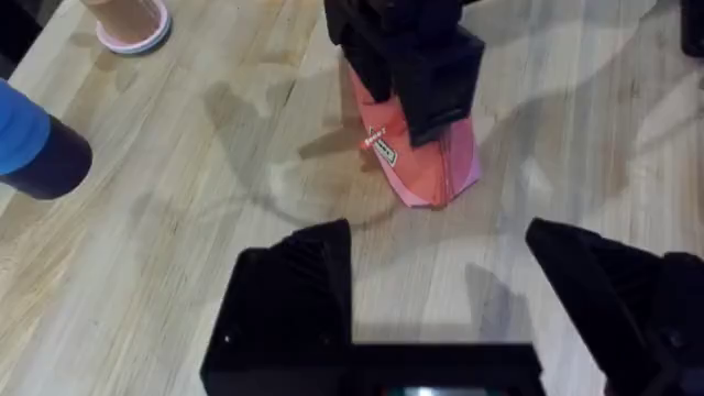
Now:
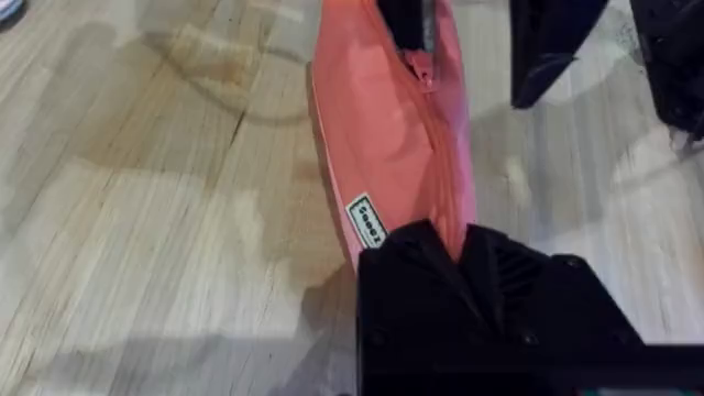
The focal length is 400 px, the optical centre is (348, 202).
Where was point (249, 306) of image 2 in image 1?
[289, 204]
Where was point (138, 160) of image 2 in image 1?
[229, 118]
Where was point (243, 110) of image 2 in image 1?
[293, 81]
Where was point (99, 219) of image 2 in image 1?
[208, 153]
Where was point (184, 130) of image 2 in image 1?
[256, 98]
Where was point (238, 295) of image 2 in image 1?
[283, 197]
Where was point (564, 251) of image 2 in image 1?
[539, 174]
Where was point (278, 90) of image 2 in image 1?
[318, 65]
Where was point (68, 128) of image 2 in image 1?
[192, 102]
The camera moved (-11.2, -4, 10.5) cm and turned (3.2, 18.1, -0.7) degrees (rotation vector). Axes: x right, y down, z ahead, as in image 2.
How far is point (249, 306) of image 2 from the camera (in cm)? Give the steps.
In image 1: (289, 204)
Lens distortion: small
With the camera's turn undone = (289, 204) rotated by (-3.2, -18.1, 0.7) degrees = (148, 226)
Parallax in x = 148 - 249 = -101 px
Pixels from centre = 148 - 348 = -200 px
Depth = (focal length × move right - pixels from centre × move ahead) / parallax = (400 × (-11.2) - (-200) × 10.5) / (-101) = (-4480 - (-2100)) / (-101) = -2380 / (-101) = 23.6 cm
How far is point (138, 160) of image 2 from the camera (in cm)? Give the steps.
In image 1: (229, 118)
Lens distortion: small
With the camera's turn undone = (229, 118) rotated by (-3.2, -18.1, 0.7) degrees = (75, 127)
Parallax in x = 75 - 138 = -63 px
Pixels from centre = 75 - 348 = -273 px
Depth = (focal length × move right - pixels from centre × move ahead) / parallax = (400 × (-11.2) - (-273) × 10.5) / (-63) = (-4480 - (-2866.5)) / (-63) = -1613.5 / (-63) = 25.6 cm
